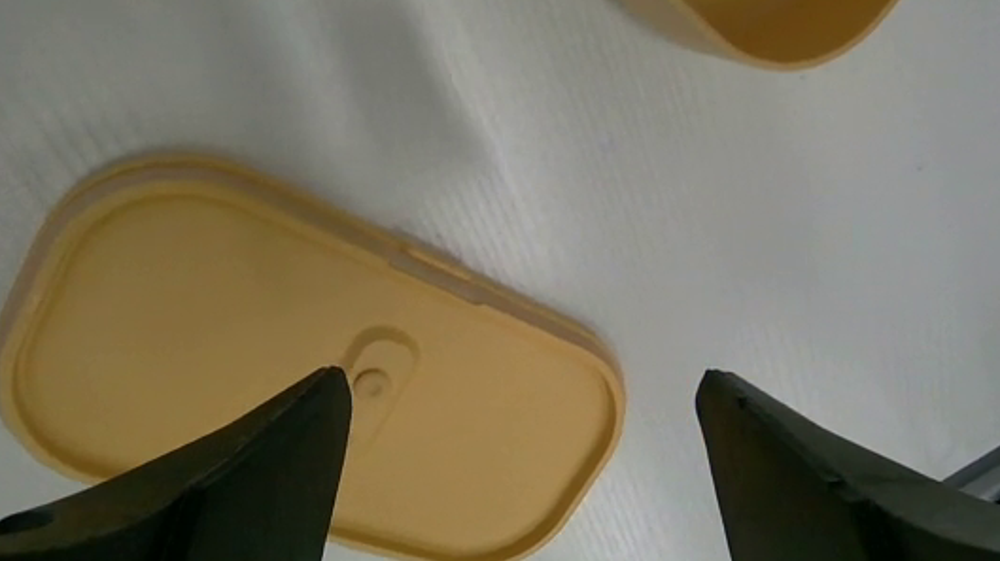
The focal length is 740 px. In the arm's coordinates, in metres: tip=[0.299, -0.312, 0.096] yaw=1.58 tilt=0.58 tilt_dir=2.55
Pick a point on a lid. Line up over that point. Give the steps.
Lid: at (188, 286)
Going straight down, the gripper lands at: (437, 258)
Gap right in the picture: about -0.068 m
Gap up in the picture: about 0.002 m
Picture right, in the arm's axes = (cos(yaw), sin(yaw)) = (cos(1.58), sin(1.58)) = (-0.009, 1.000)
Picture up, in the arm's axes = (-sin(yaw), cos(yaw)) = (-1.000, -0.009)
Move = gap right * picture right + gap up * picture up = -0.068 * (-0.009, 1.000) + 0.002 * (-1.000, -0.009) = (-0.001, -0.068) m
Target = tip + move = (0.299, -0.312) + (-0.001, -0.068) = (0.298, -0.380) m
Distance to move = sqrt((-0.001)^2 + (-0.068)^2) = 0.068 m
Lined up before the move (within 0.02 m)? 0.068 >= 0.02, so no
